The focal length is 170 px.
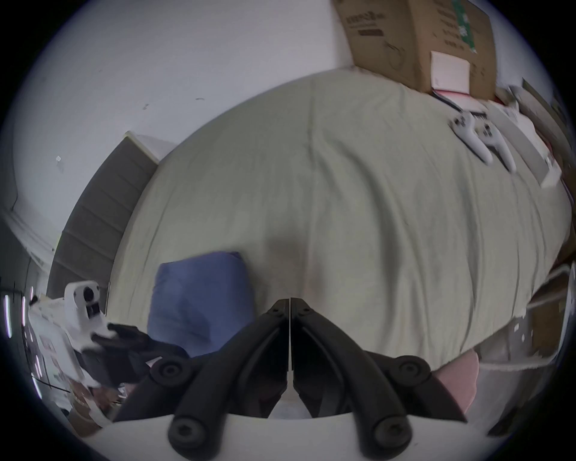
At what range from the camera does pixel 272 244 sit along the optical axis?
248mm

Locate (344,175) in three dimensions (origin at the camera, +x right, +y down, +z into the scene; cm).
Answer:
(9.2, -8.9, 25.7)

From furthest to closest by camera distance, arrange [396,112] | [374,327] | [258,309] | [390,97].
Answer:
[390,97] > [396,112] > [258,309] > [374,327]

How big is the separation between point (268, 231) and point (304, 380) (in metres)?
0.21

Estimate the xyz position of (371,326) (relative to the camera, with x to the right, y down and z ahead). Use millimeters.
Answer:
(90, 103, 152)

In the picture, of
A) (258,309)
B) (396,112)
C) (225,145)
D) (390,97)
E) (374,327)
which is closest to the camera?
(374,327)

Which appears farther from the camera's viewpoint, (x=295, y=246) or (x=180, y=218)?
(x=180, y=218)

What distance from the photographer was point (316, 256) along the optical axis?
214 millimetres

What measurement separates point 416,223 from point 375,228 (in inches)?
2.29

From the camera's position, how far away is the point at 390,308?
152 millimetres

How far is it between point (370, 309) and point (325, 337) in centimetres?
12.9

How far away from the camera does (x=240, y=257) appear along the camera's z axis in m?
0.26

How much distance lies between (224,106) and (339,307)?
1.15 meters

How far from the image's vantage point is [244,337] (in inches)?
2.46

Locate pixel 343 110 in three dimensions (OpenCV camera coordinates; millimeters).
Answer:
(145, -313, 359)

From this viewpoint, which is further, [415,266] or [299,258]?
[299,258]

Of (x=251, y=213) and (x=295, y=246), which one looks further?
(x=251, y=213)

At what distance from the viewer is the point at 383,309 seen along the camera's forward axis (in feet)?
0.51

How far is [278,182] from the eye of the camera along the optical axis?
1.006 feet

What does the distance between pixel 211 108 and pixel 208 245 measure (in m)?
0.98

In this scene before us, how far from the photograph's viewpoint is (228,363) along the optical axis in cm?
4.6

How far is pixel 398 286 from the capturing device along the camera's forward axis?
0.519 feet

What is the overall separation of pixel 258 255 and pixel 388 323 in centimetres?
19.4
